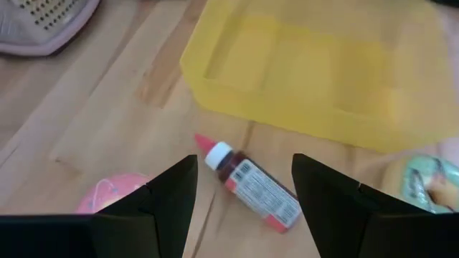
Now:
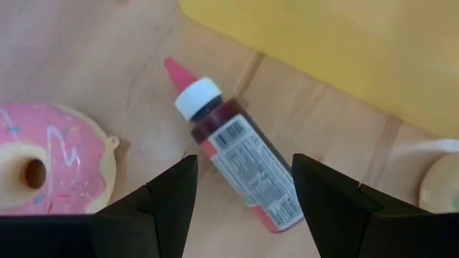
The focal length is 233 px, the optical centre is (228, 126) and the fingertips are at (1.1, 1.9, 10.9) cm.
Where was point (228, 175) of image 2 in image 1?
[246, 198]
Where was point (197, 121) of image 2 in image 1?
[220, 169]
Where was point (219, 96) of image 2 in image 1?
[231, 151]
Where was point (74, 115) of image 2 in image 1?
[144, 176]
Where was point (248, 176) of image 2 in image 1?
[258, 195]
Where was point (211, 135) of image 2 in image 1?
[231, 174]
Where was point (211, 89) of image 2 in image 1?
[225, 148]
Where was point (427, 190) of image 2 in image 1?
[384, 187]
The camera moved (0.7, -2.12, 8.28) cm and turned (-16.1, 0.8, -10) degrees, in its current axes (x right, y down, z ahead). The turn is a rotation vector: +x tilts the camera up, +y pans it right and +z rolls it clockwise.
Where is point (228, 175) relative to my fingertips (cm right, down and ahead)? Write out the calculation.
Same point in image 1: (246, 198)
Lens distortion: small
With the camera's turn undone = (246, 198) rotated by (16.1, -0.8, 10) degrees = (235, 132)
Shift in y = 132 - 175 = -43 px
Pixels from centre = 132 - 126 = 6 px
Depth = (focal length * move down - pixels from centre * move ahead) / shift = (233 * (-2.12) - 6 * 8.28) / (-43) = (-493.96 - 49.68) / (-43) = -543.64 / (-43) = 12.6 cm
Right of the camera = (x - centre x) * depth / focal length = (228 - 228) * 12.6 / 233 = 0.0 cm
Down from the camera = (y - centre y) * depth / focal length = (175 - 126) * 12.6 / 233 = 2.6 cm
Offset = (right, down, depth) - fingertips = (0.0, 2.6, 12.6) - (1.1, 1.9, 10.9) = (-1.1, 0.7, 1.7) cm
If I closed now, would that point be between the fingertips? maybe
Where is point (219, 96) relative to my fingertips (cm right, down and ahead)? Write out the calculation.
Same point in image 1: (231, 151)
Lens distortion: small, but the shift is too small to rely on once the turn is undone
Estimated depth ~ 13.4 cm
Right of the camera = (x - centre x) * depth / focal length = (219 - 228) * 13.4 / 233 = -0.5 cm
Down from the camera = (y - centre y) * depth / focal length = (96 - 126) * 13.4 / 233 = -1.7 cm
Offset = (right, down, depth) - fingertips = (-0.5, -1.7, 13.4) - (1.1, 1.9, 10.9) = (-1.6, -3.6, 2.5) cm
If I closed now, would that point be between the fingertips? no
